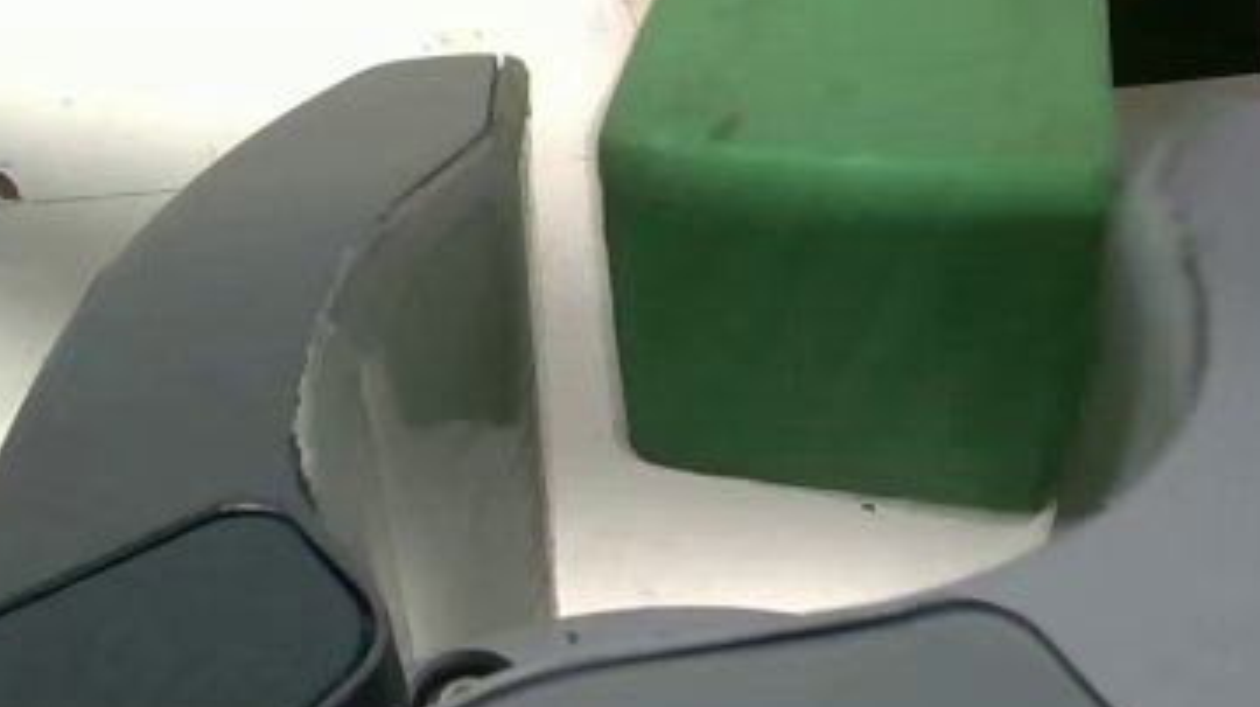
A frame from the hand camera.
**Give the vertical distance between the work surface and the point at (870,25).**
101 millimeters

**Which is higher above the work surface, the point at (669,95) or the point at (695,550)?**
The point at (669,95)

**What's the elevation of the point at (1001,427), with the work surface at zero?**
123 millimeters

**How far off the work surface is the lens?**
209 millimeters

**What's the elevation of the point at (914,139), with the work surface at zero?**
117 millimeters

